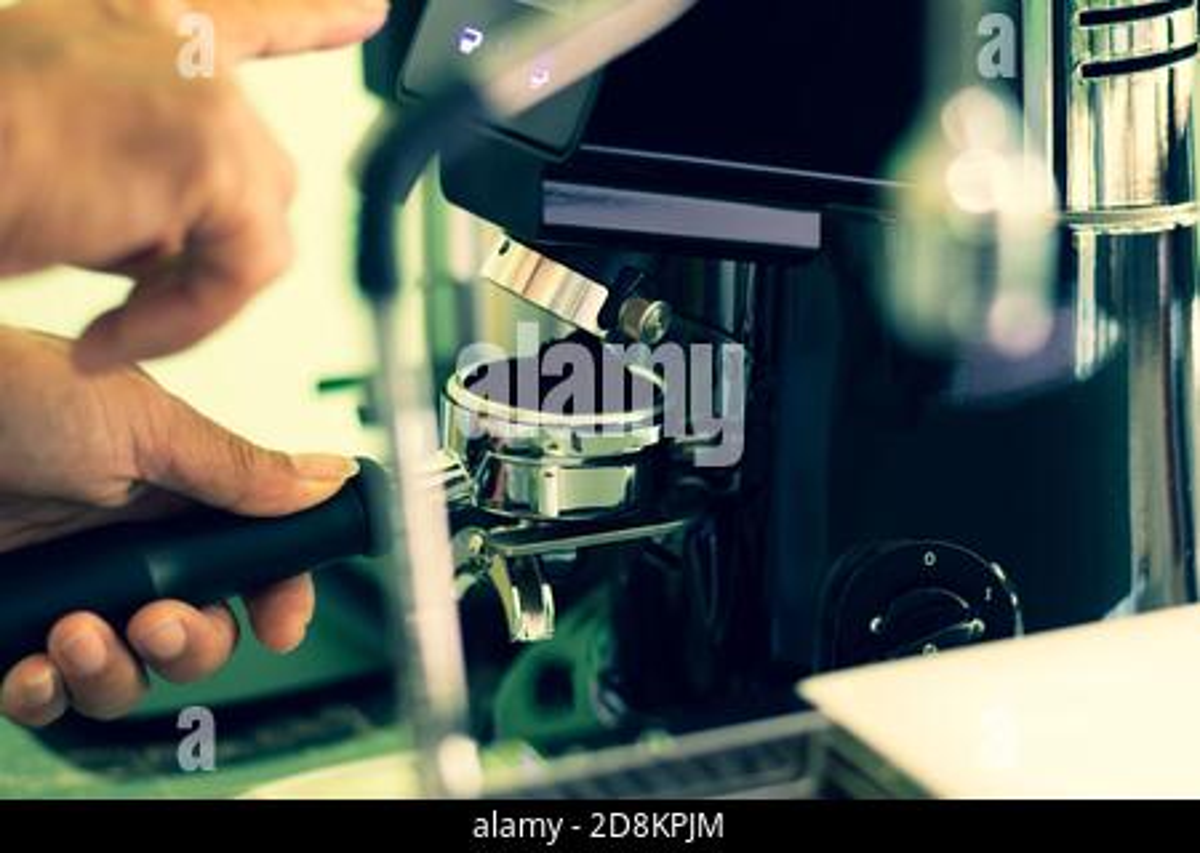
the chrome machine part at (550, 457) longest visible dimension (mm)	68
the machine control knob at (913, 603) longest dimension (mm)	65
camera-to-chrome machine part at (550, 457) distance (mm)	801
